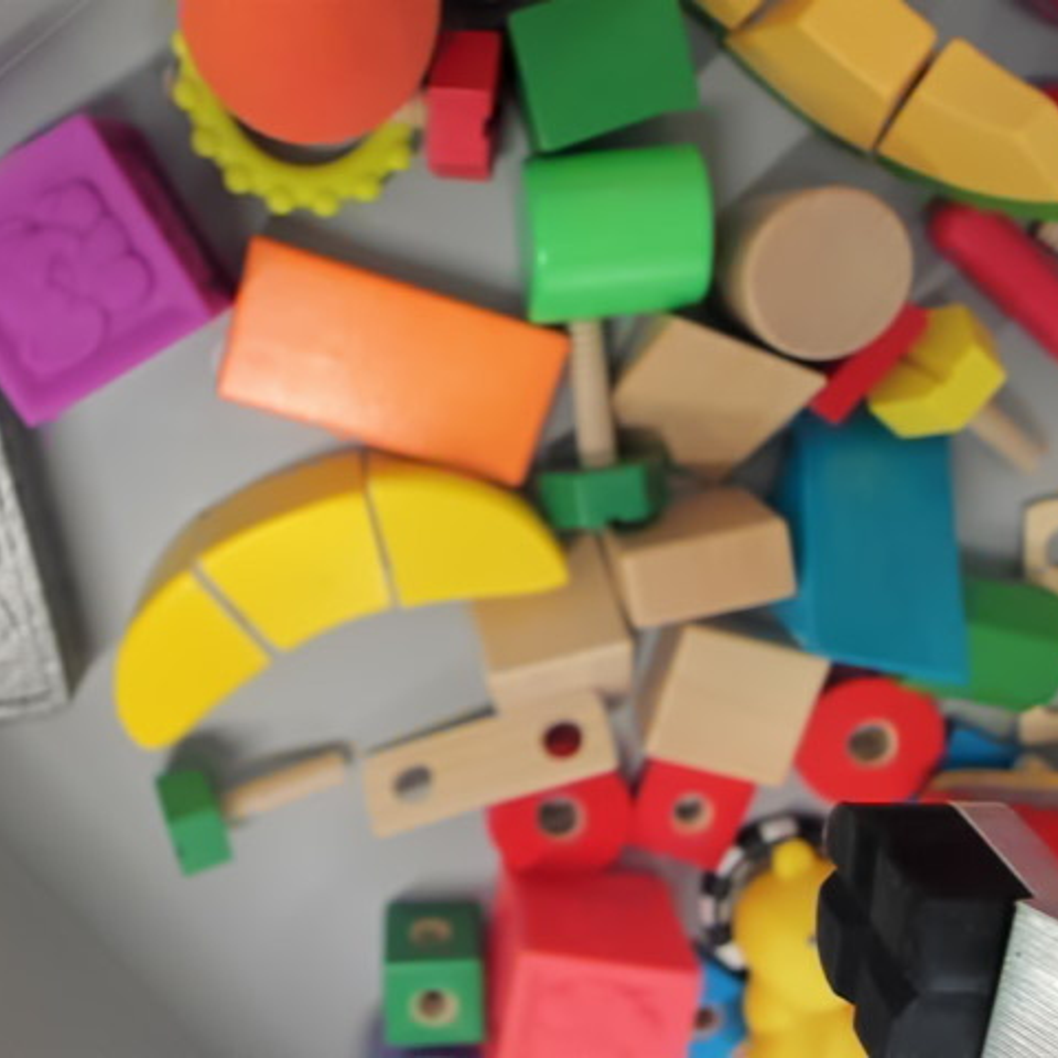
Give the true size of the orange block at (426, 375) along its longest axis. 9.0 centimeters
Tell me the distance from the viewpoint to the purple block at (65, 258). 27.0 centimeters
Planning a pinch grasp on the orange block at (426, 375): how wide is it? 4.5 centimeters
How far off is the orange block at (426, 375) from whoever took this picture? 31.1 centimeters
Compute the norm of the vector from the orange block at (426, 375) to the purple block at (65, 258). 9.8 centimeters
